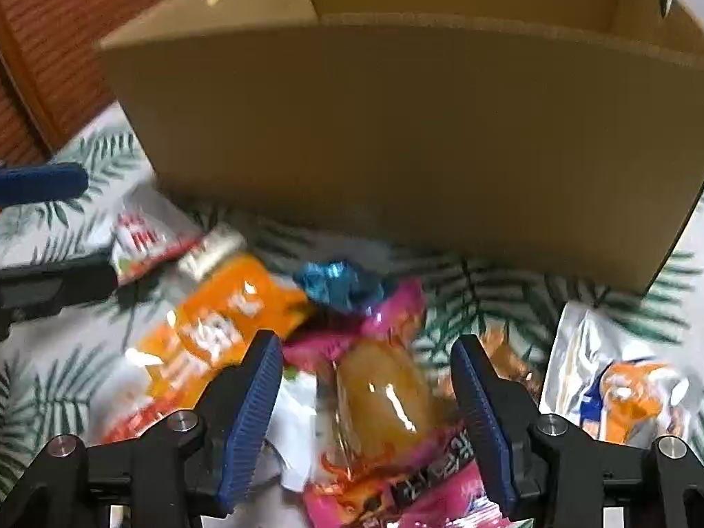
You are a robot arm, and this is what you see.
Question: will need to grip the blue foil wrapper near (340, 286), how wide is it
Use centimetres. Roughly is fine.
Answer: 2 centimetres

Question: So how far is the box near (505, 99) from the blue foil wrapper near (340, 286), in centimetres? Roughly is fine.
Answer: My estimate is 9 centimetres.

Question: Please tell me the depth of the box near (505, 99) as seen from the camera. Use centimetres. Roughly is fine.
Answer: Roughly 13 centimetres from the viewpoint.

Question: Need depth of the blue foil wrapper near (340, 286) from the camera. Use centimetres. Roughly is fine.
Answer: Around 16 centimetres.

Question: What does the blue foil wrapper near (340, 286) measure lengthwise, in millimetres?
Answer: Looks like 34 millimetres.

